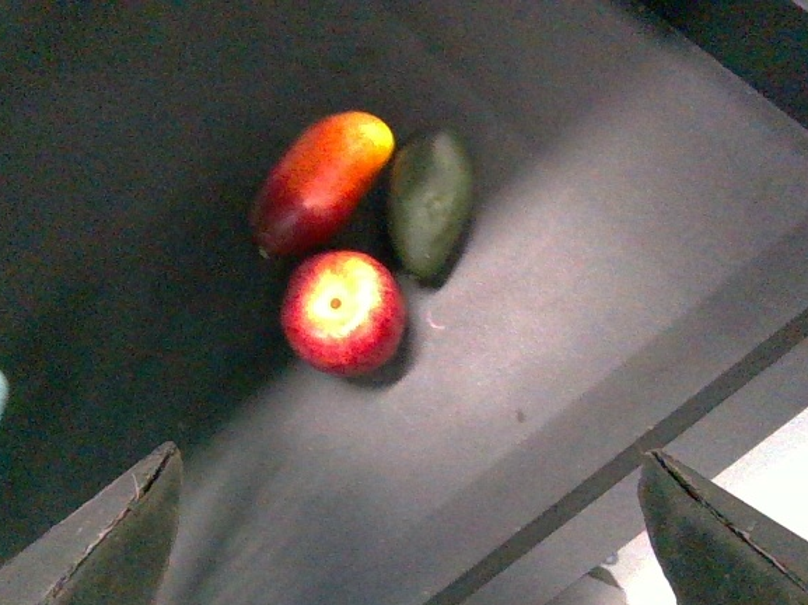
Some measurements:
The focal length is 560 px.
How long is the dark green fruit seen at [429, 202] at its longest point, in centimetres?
10.1 centimetres.
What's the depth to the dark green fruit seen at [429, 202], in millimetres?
356 millimetres.
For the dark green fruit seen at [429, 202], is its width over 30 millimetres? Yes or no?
Yes.
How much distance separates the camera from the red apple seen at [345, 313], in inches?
12.9 inches.
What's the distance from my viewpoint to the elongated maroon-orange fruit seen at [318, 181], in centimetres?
37.2 centimetres.
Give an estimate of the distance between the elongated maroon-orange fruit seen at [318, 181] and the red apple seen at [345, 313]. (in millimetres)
103 millimetres.
